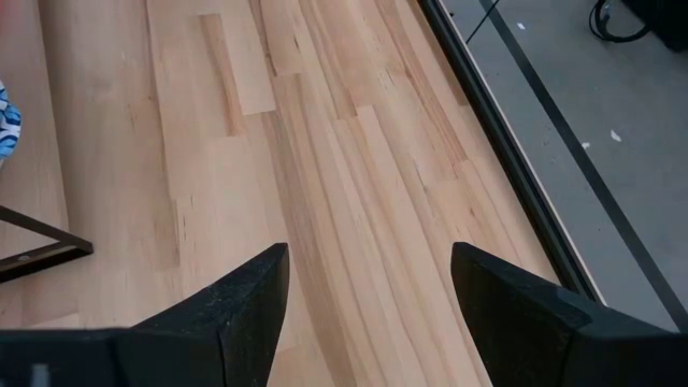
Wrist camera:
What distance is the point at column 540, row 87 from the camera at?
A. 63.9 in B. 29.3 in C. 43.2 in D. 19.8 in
A. 63.9 in
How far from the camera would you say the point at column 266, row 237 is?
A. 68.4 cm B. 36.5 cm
B. 36.5 cm
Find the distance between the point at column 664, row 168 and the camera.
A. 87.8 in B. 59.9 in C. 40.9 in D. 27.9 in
B. 59.9 in
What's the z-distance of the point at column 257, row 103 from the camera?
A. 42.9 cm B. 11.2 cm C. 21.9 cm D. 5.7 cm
A. 42.9 cm
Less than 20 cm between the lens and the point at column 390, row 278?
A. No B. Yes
A. No
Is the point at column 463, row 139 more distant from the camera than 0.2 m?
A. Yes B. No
A. Yes
